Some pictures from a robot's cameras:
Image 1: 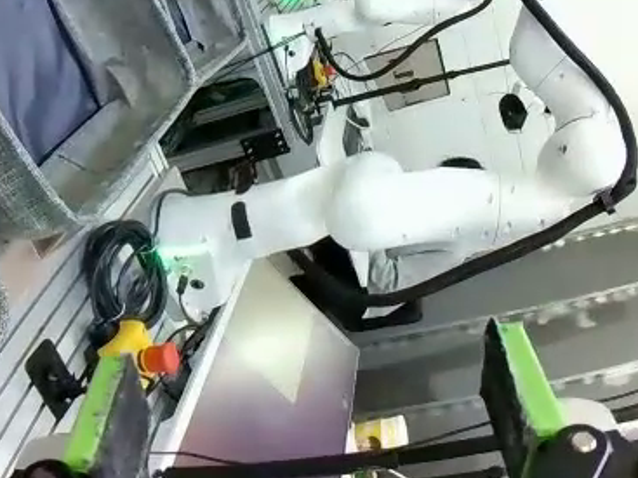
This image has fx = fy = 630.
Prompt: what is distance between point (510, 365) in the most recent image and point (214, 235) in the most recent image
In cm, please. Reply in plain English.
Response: Straight line: 84.5 cm.

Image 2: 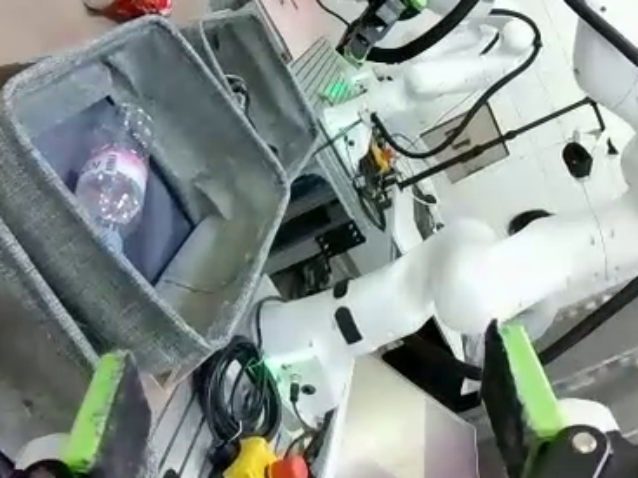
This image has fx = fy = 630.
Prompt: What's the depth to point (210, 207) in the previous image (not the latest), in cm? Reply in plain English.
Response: Depth: 96.5 cm.

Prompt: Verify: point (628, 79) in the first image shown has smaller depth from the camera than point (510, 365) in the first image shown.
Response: no

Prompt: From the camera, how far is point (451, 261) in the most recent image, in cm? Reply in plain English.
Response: 85.1 cm from the camera.

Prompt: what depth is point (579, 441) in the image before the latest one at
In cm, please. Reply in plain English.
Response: Point (579, 441) in the image before the latest one sits about 10.0 cm away.

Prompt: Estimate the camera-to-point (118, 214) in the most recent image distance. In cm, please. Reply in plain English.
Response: Roughly 49.2 cm from the viewpoint.

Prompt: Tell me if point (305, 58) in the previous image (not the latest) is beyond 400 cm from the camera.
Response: no

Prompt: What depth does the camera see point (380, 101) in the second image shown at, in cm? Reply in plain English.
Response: The camera is 213.6 cm from point (380, 101) in the second image shown.

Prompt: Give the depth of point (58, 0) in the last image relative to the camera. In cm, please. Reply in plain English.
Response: 56.9 cm, roughly.

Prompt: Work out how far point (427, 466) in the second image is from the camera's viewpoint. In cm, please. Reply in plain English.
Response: About 111.6 cm from the camera.

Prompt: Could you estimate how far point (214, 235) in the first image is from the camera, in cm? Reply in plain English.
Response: Depth: 94.9 cm.

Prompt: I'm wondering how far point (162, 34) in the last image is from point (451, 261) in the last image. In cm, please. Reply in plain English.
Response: Straight line: 49.0 cm.

